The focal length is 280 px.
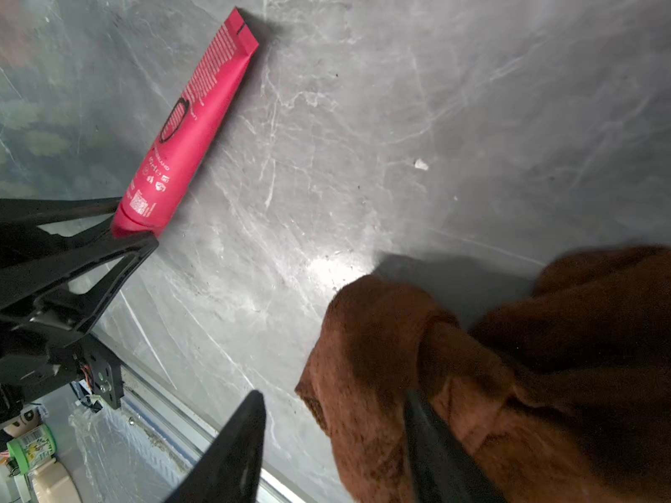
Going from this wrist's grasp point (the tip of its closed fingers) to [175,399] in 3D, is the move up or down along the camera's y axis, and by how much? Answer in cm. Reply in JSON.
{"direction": "down", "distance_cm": 9.3}

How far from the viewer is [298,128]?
14.7cm

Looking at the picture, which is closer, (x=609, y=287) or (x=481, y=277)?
(x=609, y=287)

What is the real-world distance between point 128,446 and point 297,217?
42.7cm

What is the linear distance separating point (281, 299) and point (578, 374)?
14.2 cm

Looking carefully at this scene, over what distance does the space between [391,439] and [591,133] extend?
4.53 inches

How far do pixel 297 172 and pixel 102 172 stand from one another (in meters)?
0.227

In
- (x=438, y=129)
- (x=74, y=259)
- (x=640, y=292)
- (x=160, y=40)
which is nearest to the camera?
(x=640, y=292)

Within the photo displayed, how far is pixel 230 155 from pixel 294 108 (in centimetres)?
5.5

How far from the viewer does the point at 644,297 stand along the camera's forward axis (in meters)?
0.088

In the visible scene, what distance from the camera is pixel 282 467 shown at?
0.223m

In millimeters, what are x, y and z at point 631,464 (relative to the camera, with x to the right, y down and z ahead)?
(87, 59, 88)

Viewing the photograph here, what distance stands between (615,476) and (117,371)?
0.430 meters

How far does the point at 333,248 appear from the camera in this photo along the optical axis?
15.4cm

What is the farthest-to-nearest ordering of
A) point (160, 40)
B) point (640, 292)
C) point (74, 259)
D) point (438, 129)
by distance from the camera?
1. point (160, 40)
2. point (74, 259)
3. point (438, 129)
4. point (640, 292)

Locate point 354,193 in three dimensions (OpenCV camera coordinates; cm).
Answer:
(1.0, -2.7, 14.0)

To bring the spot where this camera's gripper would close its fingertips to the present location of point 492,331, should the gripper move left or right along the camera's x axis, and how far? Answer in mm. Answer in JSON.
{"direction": "right", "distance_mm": 64}

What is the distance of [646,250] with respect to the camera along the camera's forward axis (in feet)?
0.311

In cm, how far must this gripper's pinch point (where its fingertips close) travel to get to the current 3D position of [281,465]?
17.1

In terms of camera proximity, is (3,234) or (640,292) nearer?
(640,292)

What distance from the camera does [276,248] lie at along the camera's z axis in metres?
0.173

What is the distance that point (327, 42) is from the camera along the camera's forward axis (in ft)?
0.424

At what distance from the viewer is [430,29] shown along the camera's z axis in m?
0.109

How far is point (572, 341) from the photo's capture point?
0.327ft

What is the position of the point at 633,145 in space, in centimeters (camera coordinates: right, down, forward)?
(9.4, -3.1, 9.2)

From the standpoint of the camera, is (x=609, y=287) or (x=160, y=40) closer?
(x=609, y=287)

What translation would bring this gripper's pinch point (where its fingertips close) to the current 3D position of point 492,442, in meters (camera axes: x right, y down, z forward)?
(0.064, 0.021, 0.018)
